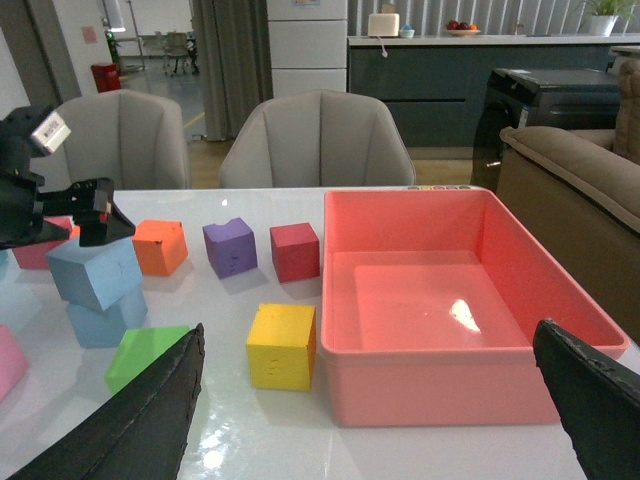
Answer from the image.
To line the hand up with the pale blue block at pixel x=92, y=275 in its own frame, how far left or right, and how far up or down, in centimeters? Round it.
Move 24 centimeters to the left and 16 centimeters down.
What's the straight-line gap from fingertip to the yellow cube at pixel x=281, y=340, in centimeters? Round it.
Distance is 29 centimeters.
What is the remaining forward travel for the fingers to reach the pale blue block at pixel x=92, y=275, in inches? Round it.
I'd say 10 inches.
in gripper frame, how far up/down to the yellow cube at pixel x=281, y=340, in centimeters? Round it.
The up/down move of the end effector in its own frame that lines it up with the yellow cube at pixel x=281, y=340 is 20 centimeters down.
